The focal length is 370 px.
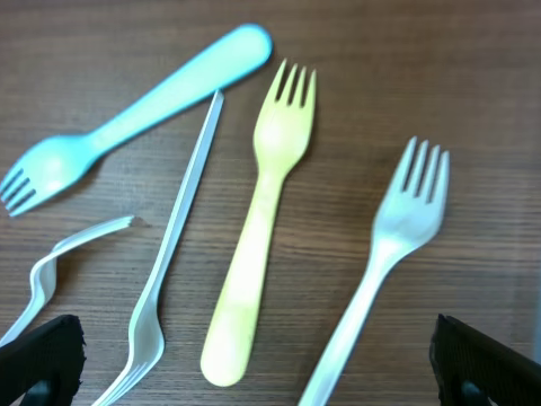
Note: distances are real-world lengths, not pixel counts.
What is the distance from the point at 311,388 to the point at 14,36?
238mm

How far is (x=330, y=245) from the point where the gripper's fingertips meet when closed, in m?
0.09

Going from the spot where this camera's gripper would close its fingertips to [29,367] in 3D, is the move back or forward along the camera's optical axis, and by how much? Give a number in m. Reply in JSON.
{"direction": "back", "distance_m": 0.022}

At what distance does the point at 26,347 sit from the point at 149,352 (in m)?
0.12

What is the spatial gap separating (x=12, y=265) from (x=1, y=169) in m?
0.05

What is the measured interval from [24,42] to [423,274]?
239 mm

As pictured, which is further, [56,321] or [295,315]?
[295,315]

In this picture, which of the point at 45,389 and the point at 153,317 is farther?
the point at 153,317

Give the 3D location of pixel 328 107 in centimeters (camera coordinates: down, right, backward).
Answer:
(-4.8, 2.9, -18.6)

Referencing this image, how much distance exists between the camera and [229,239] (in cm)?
18.2

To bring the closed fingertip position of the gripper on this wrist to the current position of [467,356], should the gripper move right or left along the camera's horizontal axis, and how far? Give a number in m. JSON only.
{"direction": "right", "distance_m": 0.047}

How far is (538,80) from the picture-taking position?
0.18 m

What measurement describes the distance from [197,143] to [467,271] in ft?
0.48

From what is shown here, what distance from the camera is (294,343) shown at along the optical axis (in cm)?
17.9

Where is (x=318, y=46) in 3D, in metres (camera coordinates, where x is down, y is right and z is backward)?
(-0.080, 0.024, -0.187)

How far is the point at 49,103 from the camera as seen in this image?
0.19m

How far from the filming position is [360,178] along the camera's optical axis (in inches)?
7.22

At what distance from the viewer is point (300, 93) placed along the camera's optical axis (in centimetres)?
18.1

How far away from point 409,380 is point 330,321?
0.154ft

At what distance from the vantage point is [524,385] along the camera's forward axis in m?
0.06

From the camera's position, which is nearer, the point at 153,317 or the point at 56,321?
the point at 56,321

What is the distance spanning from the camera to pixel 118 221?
0.598 ft

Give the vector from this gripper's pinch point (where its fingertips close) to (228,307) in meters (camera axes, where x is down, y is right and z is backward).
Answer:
(0.016, -0.017, -0.081)

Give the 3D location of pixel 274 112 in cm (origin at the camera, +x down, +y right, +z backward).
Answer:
(-4.3, 0.2, -17.4)

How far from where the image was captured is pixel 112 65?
188 millimetres
